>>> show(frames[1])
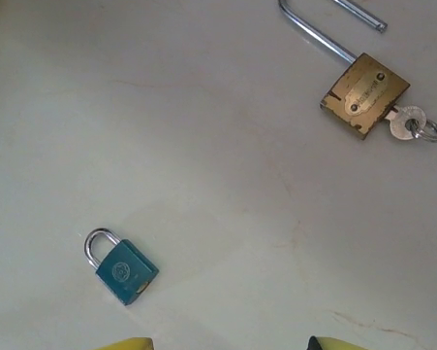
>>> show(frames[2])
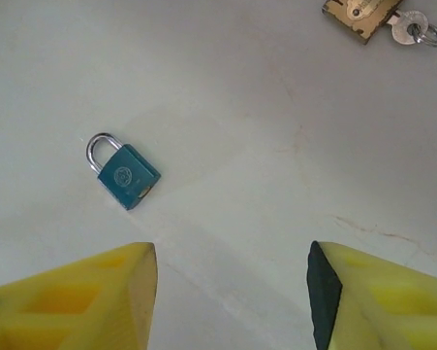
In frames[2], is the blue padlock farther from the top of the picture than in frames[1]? No.
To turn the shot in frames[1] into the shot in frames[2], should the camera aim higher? No.
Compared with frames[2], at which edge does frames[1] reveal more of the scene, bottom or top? Top.
